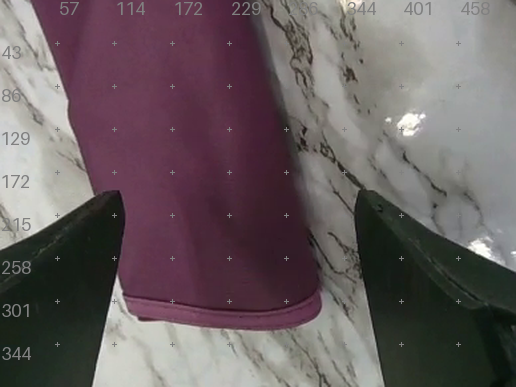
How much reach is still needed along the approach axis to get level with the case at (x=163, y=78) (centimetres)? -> 4.1 cm
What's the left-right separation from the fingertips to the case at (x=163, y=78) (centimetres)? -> 2.5 cm to the left
